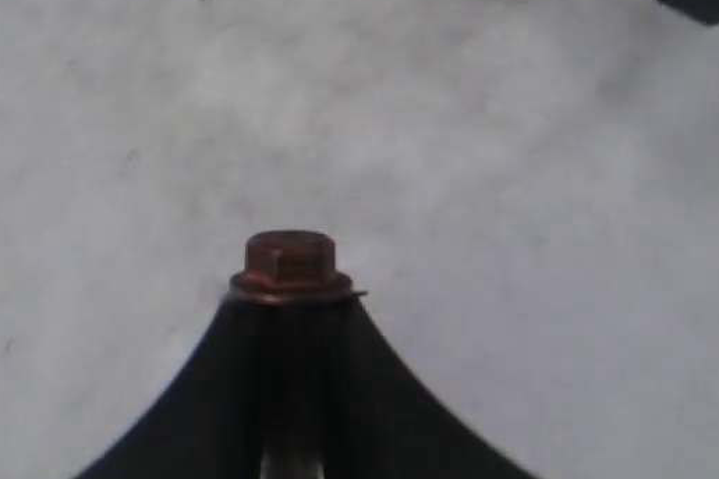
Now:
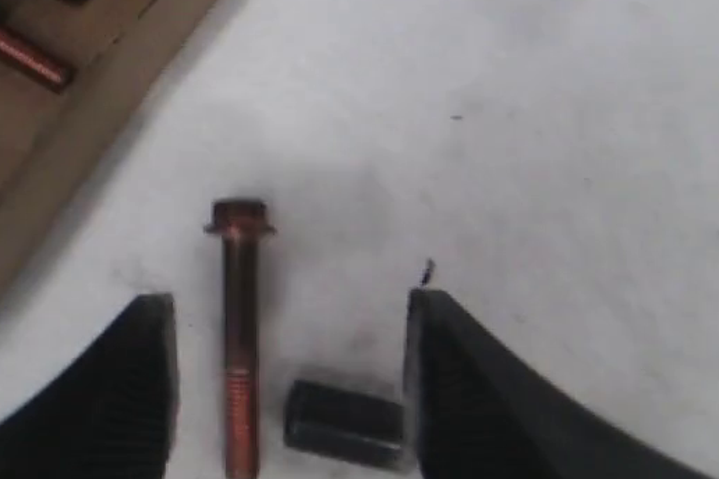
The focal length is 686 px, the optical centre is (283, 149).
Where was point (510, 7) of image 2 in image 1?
out of view
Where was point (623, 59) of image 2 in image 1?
out of view
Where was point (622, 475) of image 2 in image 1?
on the gripper
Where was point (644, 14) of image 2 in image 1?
out of view
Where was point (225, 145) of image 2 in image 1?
out of view
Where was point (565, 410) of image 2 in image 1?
on the gripper
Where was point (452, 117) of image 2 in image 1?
out of view
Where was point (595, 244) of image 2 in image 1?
out of view
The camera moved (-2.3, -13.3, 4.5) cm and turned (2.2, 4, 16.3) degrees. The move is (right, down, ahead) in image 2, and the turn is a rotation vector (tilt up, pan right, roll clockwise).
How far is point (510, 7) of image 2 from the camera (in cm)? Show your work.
Same point in image 1: out of view, so can't triangulate
Estimated depth ≈ 26.3 cm
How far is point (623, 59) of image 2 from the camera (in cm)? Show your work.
Same point in image 1: out of view, so can't triangulate
Estimated depth ≈ 26.3 cm
